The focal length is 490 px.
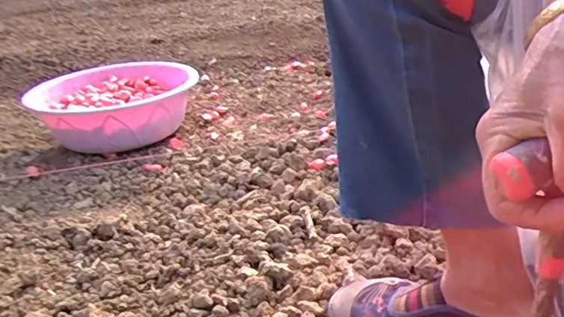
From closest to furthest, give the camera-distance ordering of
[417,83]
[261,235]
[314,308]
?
[417,83] → [314,308] → [261,235]

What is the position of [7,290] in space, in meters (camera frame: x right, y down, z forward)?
(-0.367, 0.177, 0.649)

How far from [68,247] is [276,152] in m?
0.43

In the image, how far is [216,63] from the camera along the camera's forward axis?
1.72 meters

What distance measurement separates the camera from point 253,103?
4.349ft

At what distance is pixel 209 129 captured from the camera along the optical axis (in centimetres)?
117.2

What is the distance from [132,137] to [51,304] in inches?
19.45

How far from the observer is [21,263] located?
2.344 ft

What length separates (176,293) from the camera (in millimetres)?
620

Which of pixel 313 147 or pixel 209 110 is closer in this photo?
pixel 313 147

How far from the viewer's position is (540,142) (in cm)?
24.3

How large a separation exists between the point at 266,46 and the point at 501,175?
5.151 ft

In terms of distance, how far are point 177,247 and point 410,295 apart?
352 millimetres

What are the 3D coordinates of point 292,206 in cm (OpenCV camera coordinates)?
(1.6, 7.7, 77.2)

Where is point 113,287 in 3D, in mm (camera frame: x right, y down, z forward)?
(-224, 171, 645)

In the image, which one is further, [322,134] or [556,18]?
[322,134]

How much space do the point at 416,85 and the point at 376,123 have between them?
0.190 feet

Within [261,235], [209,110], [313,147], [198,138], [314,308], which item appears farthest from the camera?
[209,110]

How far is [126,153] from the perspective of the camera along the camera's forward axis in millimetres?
1067

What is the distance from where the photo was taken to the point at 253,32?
183.2 cm

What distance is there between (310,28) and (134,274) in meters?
1.36

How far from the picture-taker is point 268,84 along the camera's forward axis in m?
1.46

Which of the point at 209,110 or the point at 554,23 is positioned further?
the point at 209,110
